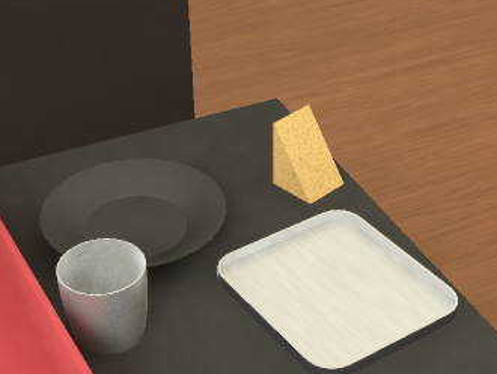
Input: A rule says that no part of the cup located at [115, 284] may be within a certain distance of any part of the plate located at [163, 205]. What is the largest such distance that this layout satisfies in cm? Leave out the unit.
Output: 1.8
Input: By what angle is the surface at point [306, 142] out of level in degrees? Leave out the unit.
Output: 54
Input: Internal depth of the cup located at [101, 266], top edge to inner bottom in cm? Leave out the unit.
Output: 5.6
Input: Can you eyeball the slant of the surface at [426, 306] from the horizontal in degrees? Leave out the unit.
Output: 0
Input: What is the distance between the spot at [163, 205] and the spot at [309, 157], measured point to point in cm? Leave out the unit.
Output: 13.7
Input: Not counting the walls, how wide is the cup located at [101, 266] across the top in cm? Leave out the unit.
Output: 6.3
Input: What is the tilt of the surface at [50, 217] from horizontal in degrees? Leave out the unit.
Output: 29
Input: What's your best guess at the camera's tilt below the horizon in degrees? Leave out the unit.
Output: 35
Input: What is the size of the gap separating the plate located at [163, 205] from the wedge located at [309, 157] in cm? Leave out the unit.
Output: 5.9
